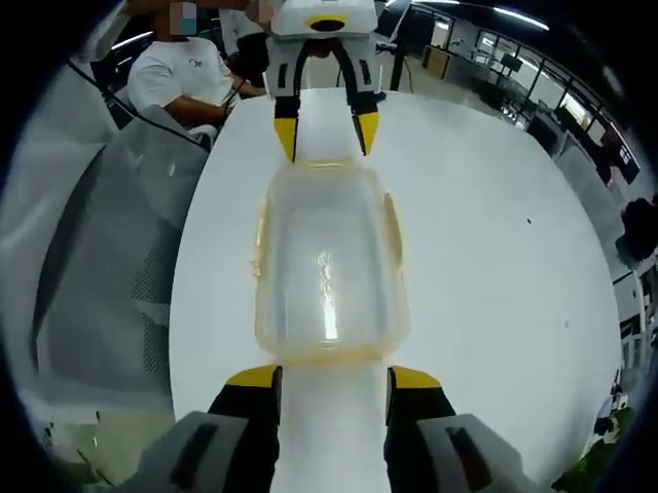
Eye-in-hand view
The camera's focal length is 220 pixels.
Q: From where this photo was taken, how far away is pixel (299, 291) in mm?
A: It's 225 mm away.
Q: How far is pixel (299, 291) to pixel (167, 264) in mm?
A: It comes to 219 mm.
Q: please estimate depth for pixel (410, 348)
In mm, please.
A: Approximately 199 mm.
